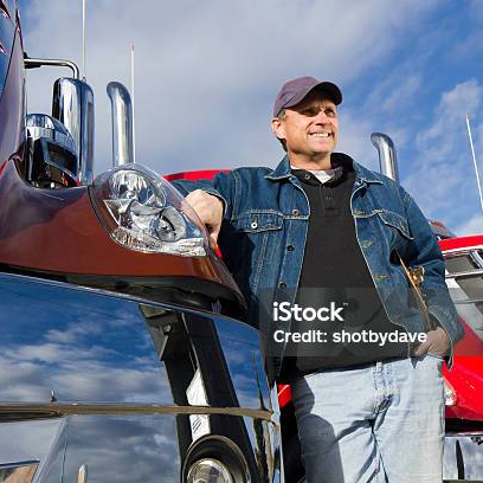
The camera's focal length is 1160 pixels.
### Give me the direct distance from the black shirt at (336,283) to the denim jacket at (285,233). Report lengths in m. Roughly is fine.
0.2

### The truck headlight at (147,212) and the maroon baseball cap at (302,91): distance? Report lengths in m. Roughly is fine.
1.0

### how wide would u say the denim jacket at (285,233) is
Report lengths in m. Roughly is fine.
0.7

